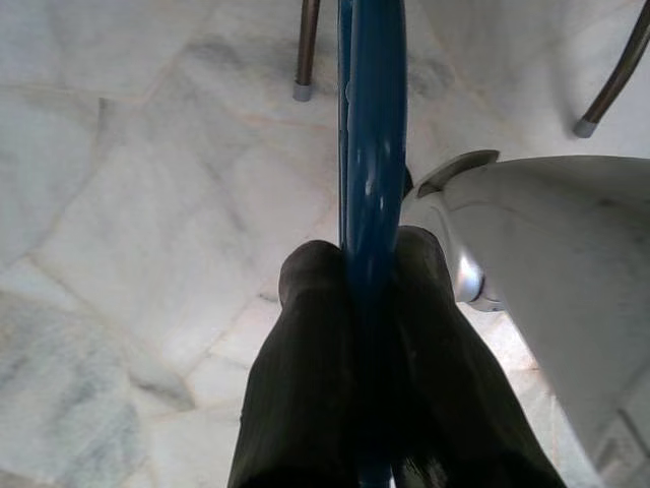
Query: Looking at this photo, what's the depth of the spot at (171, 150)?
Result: Depth: 60.6cm.
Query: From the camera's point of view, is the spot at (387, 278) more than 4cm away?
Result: Yes
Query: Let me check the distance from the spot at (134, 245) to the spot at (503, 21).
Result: Around 61.9cm.
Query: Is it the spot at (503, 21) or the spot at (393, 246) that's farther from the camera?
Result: It's the spot at (503, 21).
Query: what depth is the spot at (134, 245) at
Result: Estimated at 63.5cm.
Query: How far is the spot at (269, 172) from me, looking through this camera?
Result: It's roughly 60.1cm from the lens.
